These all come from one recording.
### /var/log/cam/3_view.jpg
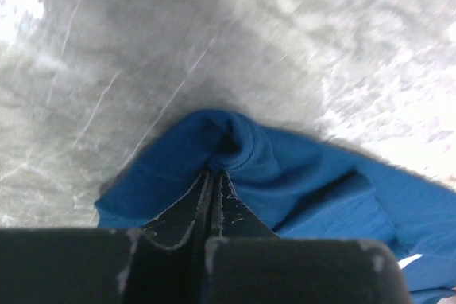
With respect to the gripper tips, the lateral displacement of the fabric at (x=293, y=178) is 4.1 cm to the right.
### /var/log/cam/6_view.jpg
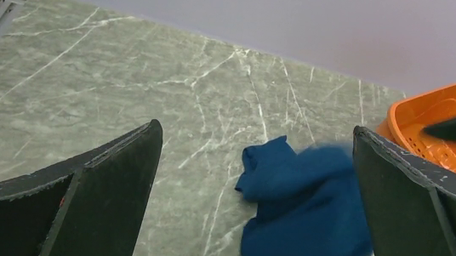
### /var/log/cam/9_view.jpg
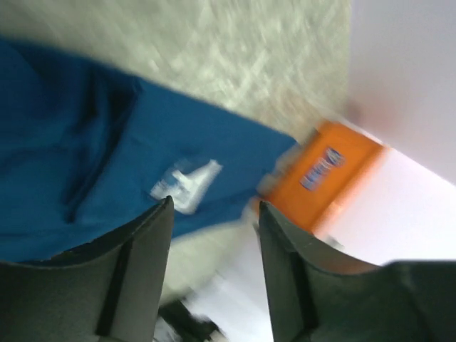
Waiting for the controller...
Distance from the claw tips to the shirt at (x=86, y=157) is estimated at 14.2 cm.
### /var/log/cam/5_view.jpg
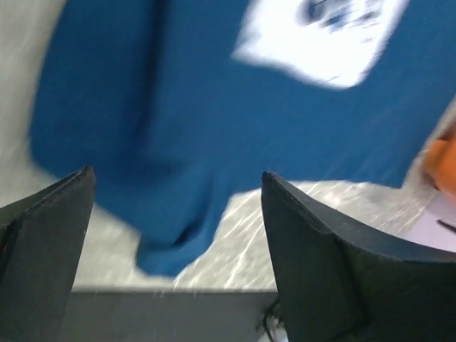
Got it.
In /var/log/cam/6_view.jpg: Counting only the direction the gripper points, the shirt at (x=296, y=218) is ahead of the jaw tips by 8.3 cm.
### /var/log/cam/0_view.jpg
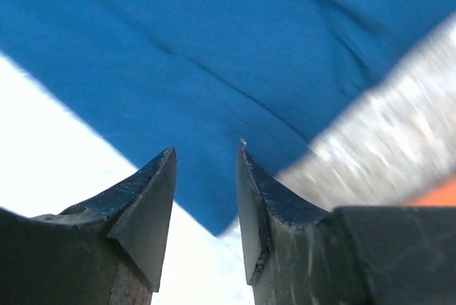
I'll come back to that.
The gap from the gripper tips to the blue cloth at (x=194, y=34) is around 8.6 cm.
